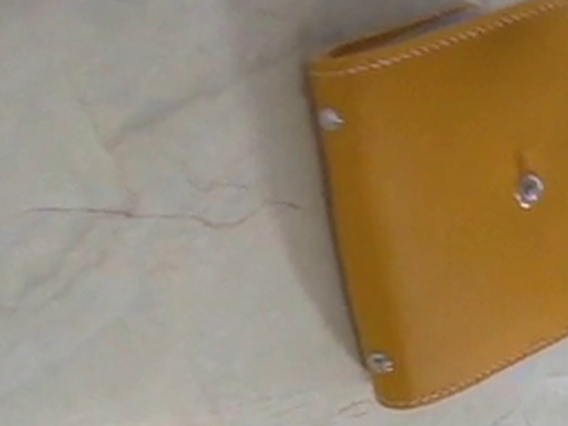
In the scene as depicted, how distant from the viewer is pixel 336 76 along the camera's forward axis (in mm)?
223

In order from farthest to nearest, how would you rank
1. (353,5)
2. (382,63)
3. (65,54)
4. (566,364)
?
(566,364), (353,5), (382,63), (65,54)

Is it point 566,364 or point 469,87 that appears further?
point 566,364

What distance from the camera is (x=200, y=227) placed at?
0.741ft

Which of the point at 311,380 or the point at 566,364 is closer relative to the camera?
the point at 311,380

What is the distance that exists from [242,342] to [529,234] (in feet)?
0.290

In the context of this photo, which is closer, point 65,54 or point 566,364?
point 65,54

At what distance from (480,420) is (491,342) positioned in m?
0.056

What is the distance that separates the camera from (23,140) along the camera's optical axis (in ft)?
0.640

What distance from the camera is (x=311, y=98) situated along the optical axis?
0.240 metres

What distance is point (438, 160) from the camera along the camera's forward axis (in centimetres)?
23.5

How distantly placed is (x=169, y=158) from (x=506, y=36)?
0.096m

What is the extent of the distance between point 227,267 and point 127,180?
0.038m

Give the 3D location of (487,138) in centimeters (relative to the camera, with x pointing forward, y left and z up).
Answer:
(23.9, -5.5, 2.0)

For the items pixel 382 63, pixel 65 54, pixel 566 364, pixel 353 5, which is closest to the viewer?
pixel 65 54

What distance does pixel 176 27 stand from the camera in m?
0.213

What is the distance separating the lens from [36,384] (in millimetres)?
206

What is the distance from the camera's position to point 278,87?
0.767 ft

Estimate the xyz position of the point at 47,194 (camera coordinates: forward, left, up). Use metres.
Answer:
(0.200, 0.055, 0.004)

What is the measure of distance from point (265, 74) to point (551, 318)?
11.6 centimetres

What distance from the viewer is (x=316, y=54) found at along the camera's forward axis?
239 mm

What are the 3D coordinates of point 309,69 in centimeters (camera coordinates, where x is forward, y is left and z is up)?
(22.9, -0.7, 3.8)
